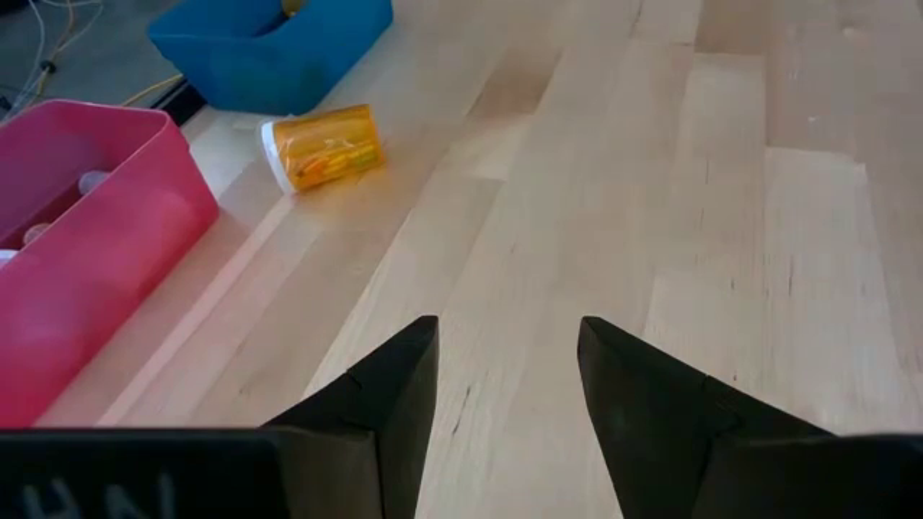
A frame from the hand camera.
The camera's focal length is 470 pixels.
**how far till the fingertips are even with the blue bin at (261, 59)
In centimetres, please. Tell me briefly.**
Around 26.6 centimetres forward.

**How far is the pink bin at (78, 278) from my fingertips (centimetres)? Tell me briefly.**
24.0 centimetres.

**What left-right and up-down translation of the end effector aligns it with the blue bin at (261, 59), leaving depth alone (centimetres)? Reply in plain English.**
15.8 centimetres left and 8.1 centimetres up in the gripper's own frame.

